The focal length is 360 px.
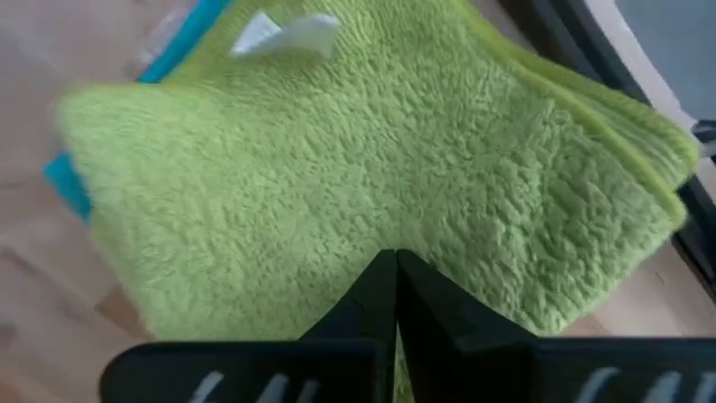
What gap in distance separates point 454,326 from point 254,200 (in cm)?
9.1

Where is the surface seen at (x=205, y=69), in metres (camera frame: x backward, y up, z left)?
(-0.143, 0.053, 0.063)

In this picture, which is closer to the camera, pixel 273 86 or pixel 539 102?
pixel 539 102

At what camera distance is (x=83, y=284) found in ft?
0.650

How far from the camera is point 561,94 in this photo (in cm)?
10.5

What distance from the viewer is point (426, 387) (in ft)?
0.238

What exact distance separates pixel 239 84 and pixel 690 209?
25.5 centimetres

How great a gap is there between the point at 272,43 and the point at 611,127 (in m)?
0.116

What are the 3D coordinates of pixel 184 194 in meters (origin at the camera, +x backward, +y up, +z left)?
(-0.132, 0.003, 0.066)

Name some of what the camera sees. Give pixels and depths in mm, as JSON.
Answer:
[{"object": "lime towel", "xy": [335, 157], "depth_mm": 130}]

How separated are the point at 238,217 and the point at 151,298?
0.143 ft

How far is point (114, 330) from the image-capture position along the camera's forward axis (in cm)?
20.7

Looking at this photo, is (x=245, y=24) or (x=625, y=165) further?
(x=245, y=24)

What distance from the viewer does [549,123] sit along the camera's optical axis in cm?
10.5

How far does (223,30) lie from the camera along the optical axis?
0.142 meters

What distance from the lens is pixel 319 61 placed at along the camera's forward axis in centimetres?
13.2

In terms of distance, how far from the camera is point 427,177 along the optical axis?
120mm

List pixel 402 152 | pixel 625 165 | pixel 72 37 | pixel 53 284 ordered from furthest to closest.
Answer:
pixel 53 284 > pixel 72 37 > pixel 402 152 > pixel 625 165
